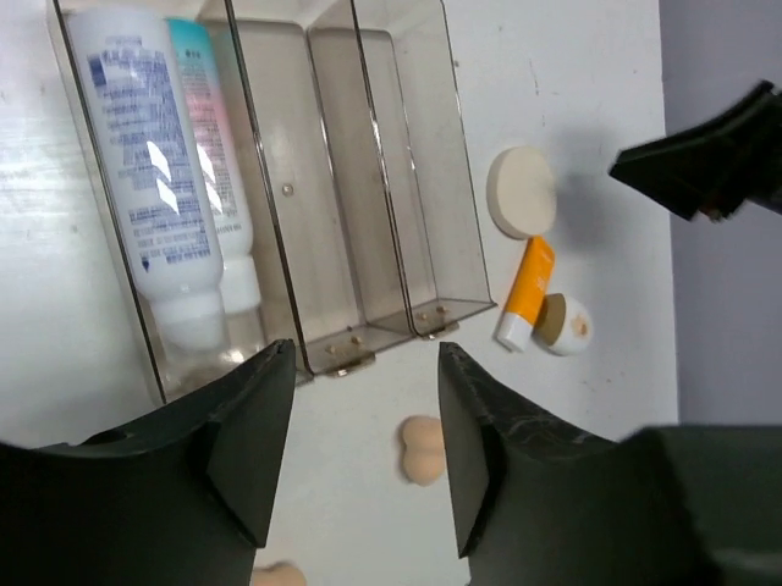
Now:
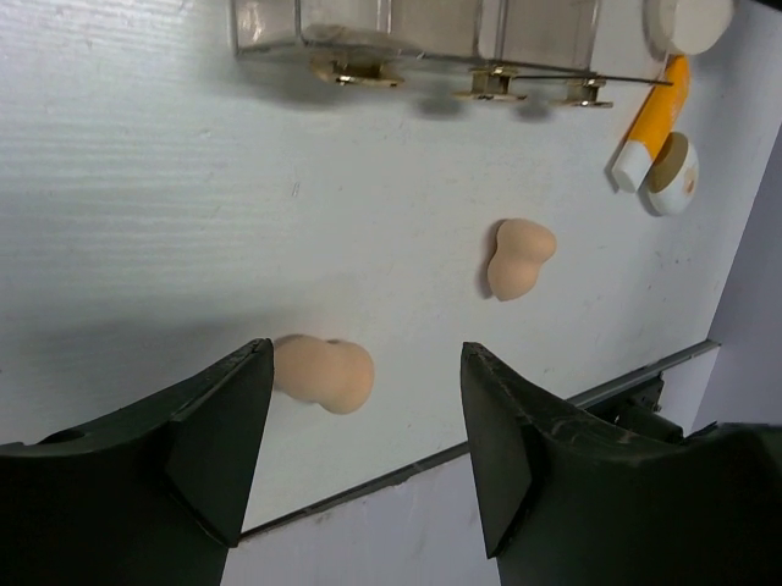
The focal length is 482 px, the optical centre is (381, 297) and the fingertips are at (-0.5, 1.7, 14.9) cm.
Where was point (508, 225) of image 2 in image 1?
[411, 425]
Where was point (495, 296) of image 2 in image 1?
[415, 482]
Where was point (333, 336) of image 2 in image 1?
[271, 561]
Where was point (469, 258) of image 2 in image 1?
[384, 458]
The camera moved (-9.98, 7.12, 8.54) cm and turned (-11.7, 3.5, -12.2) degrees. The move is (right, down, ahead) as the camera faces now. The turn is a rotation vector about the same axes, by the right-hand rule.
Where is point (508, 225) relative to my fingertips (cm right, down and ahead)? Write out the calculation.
In image 1: (411, 425)
Lens distortion: small
Corrected for the turn = (411, 425) rotated by (11.7, -3.5, 12.2) degrees = (365, 325)
Parallax in x = 365 − 508 = -143 px
Pixels from centre = 365 − 381 = -16 px
Depth = (focal length × move right − pixels from centre × move ahead) ÷ parallax = (482 × (-9.98) − (-16) × 8.54) ÷ (-143) = (-4810.36 − (-136.64)) ÷ (-143) = -4673.72 ÷ (-143) = 32.7 cm
Right of the camera = (x − centre x) × depth ÷ focal length = (508 − 381) × 32.7 ÷ 482 = 8.6 cm
Down from the camera = (y − centre y) × depth ÷ focal length = (225 − 297) × 32.7 ÷ 482 = -4.9 cm
From the fingertips = (right, down, depth) − fingertips = (8.6, -4.9, 32.7) − (-0.5, 1.7, 14.9) = (9.1, -6.6, 17.8) cm
Between the fingers? no
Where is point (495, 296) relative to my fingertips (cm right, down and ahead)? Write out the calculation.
In image 1: (415, 482)
Lens distortion: small
Corrected for the turn = (415, 482) rotated by (11.7, -3.5, 12.2) degrees = (357, 376)
Parallax in x = 357 − 495 = -138 px
Pixels from centre = 357 − 381 = -24 px
Depth = (focal length × move right − pixels from centre × move ahead) ÷ parallax = (482 × (-9.98) − (-24) × 8.54) ÷ (-138) = (-4810.36 − (-204.96)) ÷ (-138) = -4605.4 ÷ (-138) = 33.4 cm
Right of the camera = (x − centre x) × depth ÷ focal length = (495 − 381) × 33.4 ÷ 482 = 7.9 cm
Down from the camera = (y − centre y) × depth ÷ focal length = (296 − 297) × 33.4 ÷ 482 = -0.1 cm
From the fingertips = (right, down, depth) − fingertips = (7.9, -0.1, 33.4) − (-0.5, 1.7, 14.9) = (8.4, -1.8, 18.5) cm
Between the fingers? no
